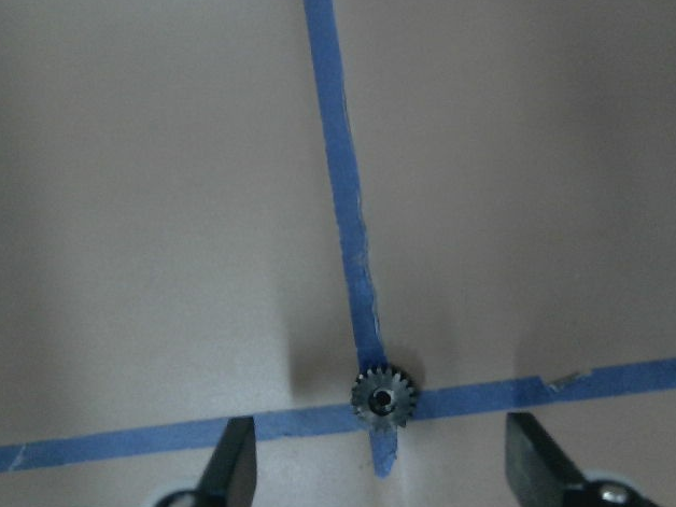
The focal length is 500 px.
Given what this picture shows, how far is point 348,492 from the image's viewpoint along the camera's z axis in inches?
6.91

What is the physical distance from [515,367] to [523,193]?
5.8 centimetres

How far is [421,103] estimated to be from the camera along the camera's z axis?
16.9cm

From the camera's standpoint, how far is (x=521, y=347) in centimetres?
16.7

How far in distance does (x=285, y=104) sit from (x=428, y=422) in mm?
121

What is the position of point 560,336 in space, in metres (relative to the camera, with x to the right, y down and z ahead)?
(0.074, 0.027, 0.165)

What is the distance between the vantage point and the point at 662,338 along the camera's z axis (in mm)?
161

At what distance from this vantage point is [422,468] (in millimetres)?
172

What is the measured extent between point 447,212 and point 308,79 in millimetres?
67

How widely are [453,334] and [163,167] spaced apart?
119 mm

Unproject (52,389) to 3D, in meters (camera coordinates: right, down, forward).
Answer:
(-0.108, 0.051, 0.189)

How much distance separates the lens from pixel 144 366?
0.184 meters

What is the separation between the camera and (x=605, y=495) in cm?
10.2

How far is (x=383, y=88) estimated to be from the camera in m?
0.171

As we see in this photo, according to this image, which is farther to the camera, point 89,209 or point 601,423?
point 89,209

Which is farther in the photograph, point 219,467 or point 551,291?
point 551,291

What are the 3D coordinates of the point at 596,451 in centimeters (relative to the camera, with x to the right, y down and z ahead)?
(8.6, 6.6, 16.5)

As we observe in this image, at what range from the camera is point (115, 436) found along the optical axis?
18.6 cm

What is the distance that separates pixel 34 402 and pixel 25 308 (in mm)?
36

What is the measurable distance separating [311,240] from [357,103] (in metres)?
0.050

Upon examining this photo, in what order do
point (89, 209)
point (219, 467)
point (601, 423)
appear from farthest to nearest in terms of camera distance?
1. point (89, 209)
2. point (601, 423)
3. point (219, 467)

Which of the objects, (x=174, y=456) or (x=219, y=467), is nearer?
(x=219, y=467)

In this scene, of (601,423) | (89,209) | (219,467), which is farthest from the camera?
(89,209)
